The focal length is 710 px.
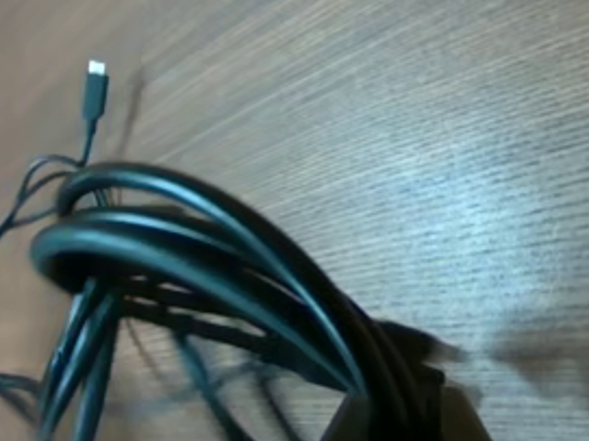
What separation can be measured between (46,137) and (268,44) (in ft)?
0.789

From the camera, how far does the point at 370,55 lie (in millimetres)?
257

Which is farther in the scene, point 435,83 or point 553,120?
point 435,83

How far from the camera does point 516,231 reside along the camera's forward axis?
0.203 metres

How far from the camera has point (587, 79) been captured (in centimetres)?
18.6

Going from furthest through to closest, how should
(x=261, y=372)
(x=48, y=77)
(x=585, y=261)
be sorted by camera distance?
1. (x=48, y=77)
2. (x=261, y=372)
3. (x=585, y=261)

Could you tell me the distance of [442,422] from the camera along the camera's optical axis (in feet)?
0.261

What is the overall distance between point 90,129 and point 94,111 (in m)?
0.012

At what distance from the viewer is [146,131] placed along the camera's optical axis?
0.387m

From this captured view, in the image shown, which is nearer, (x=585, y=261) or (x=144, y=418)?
(x=585, y=261)

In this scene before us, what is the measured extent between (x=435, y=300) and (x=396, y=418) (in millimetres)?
142

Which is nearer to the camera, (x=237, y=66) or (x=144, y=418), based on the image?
(x=237, y=66)

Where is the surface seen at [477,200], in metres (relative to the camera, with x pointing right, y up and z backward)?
(0.057, 0.006, -0.215)

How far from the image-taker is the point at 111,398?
0.391 meters

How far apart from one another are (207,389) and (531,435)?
16.5 cm

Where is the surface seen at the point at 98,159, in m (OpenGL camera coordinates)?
(-0.111, 0.036, -0.429)

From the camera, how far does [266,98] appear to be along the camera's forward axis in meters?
0.307

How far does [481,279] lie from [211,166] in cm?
16.1

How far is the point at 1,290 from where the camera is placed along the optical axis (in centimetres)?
53.7

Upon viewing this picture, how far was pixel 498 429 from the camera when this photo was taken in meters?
0.204

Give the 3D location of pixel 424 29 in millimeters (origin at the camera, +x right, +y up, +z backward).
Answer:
(45, 66, -237)

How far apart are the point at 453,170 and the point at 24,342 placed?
360 mm

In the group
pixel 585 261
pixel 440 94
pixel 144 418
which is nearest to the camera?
pixel 585 261
